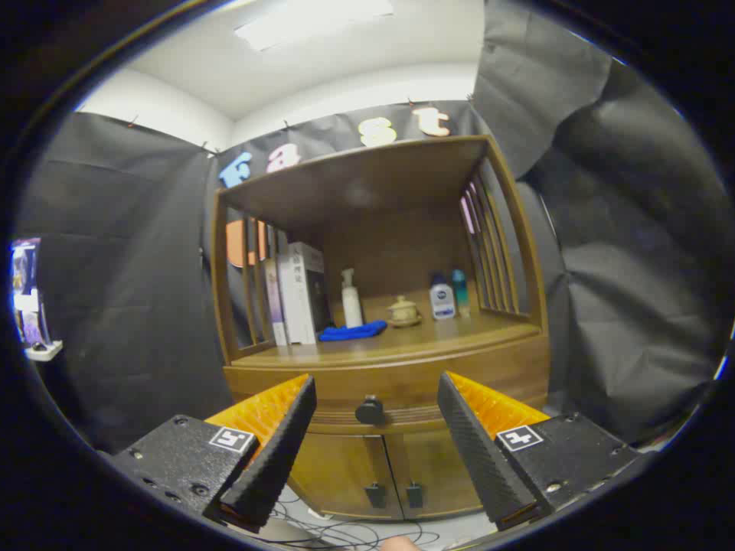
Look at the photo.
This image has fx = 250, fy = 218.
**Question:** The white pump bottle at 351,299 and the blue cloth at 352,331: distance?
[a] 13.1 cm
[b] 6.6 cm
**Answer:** a

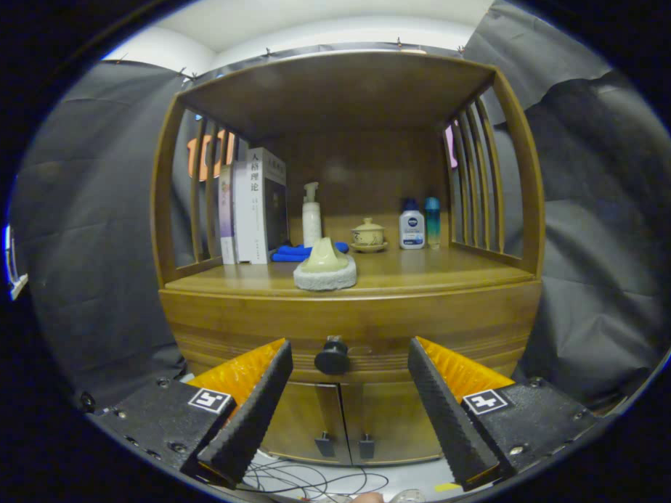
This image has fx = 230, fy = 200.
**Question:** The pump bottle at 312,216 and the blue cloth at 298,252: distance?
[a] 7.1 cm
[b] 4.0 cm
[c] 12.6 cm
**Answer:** c

